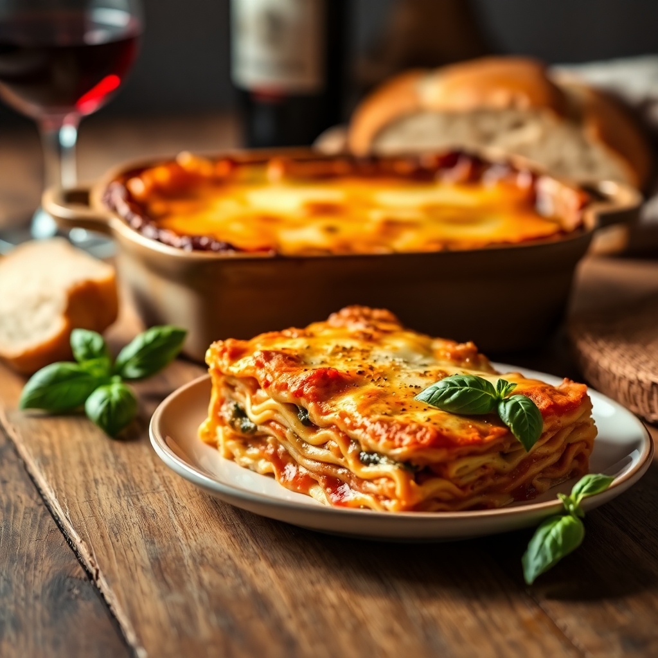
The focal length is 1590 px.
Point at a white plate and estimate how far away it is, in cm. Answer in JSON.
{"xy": [303, 510], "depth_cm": 63.7}
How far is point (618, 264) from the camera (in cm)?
102.6
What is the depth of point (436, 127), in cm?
111.7
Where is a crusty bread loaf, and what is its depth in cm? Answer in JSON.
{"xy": [503, 120], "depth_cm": 109.0}
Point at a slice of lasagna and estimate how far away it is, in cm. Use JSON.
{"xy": [378, 418], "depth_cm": 64.7}
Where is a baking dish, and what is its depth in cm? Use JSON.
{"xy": [333, 283], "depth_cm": 82.3}
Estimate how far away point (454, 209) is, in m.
0.93
